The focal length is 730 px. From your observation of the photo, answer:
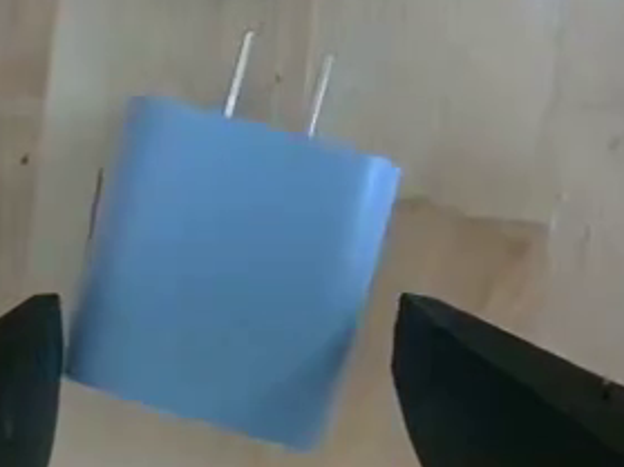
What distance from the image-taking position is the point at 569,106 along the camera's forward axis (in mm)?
132

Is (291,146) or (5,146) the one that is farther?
(5,146)

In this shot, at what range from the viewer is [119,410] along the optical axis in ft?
0.41

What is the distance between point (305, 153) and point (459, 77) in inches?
1.72

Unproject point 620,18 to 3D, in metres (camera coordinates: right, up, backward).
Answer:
(0.051, 0.036, -0.133)

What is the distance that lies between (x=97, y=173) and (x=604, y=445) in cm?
8.9

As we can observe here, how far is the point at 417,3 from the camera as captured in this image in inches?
5.12

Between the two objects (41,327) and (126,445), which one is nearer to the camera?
(41,327)

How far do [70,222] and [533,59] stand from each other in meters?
0.09

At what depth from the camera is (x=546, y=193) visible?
0.13 meters

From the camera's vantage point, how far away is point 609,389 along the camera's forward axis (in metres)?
0.08

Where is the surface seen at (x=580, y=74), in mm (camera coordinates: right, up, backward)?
(44, 27, -132)

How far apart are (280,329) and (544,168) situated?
5.8cm

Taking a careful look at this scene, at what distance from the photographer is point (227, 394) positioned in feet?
0.33

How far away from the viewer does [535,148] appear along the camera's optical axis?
0.13m

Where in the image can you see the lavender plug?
(229, 267)

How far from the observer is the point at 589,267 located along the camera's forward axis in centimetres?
13.2
